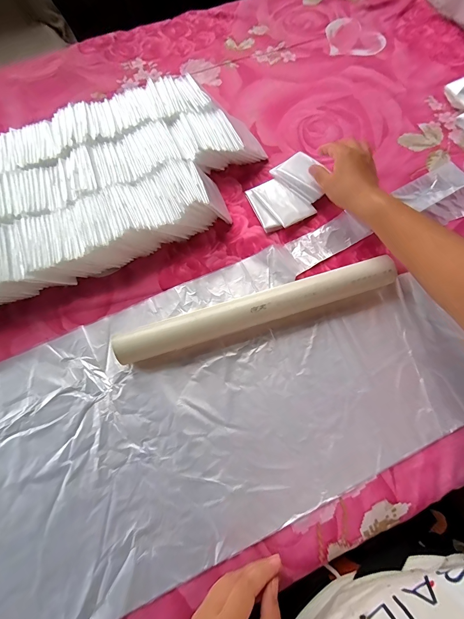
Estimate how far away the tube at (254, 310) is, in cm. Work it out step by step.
Edges: (114, 352), (396, 269)
Real size ≈ 37.2 cm
Size in the image = √((396 − 114)² + (352 − 269)²) = 294 px
Focal length ≈ 300 px
Distance from the camera = focal length × real size / size in the image = 300 × 37.2 / 294 = 38.0 cm
